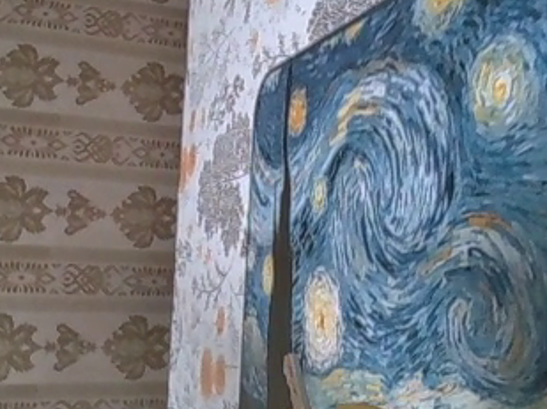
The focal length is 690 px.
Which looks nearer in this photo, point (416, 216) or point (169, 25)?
point (416, 216)

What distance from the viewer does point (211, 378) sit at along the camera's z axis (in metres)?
0.536

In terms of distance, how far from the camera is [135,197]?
77.6 centimetres

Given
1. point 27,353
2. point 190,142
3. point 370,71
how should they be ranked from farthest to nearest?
point 27,353
point 190,142
point 370,71

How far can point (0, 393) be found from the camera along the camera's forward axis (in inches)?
28.36

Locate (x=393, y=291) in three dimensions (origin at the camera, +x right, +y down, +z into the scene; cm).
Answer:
(2.2, 1.6, 12.7)

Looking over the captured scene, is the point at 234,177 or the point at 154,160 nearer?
the point at 234,177

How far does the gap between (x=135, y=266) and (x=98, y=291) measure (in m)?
0.047

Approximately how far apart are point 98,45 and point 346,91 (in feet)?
2.208

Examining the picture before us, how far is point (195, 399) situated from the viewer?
57.4cm

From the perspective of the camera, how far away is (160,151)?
0.788 meters

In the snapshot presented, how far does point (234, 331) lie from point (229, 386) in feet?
0.129

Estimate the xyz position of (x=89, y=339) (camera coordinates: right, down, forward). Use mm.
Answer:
(-194, 142, 751)

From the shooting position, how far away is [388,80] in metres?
0.135

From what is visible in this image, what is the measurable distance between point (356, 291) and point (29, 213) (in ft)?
2.158

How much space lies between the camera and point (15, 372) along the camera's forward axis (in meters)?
0.726

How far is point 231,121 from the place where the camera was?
0.532 metres

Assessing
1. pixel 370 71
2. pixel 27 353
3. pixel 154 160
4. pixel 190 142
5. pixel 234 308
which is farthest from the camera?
pixel 154 160

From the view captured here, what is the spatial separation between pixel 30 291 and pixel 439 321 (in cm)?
68.6

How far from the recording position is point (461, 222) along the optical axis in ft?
0.360

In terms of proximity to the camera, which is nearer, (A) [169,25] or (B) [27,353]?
(B) [27,353]

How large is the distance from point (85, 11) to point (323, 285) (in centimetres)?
69.1

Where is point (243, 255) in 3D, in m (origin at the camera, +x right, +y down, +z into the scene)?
(-0.020, 0.035, 0.478)
